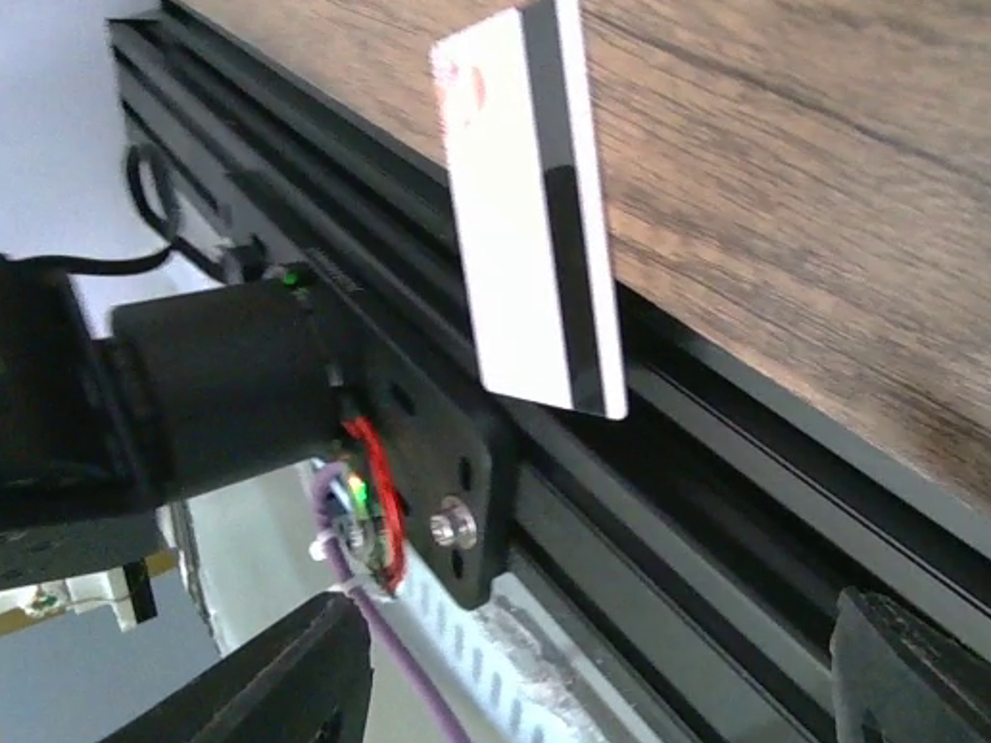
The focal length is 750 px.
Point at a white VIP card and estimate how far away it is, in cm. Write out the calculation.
Position in the image: (509, 73)
Edges: (502, 12), (551, 404)
Size in the image = √((551 - 502)² + (404 - 12)²) = 395 px
True size ≈ 8.6 cm
Depth = focal length × true size / size in the image = 750 × 8.6 / 395 = 16.3 cm
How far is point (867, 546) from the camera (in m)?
0.130
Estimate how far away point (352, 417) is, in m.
0.241
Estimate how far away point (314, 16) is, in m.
0.223
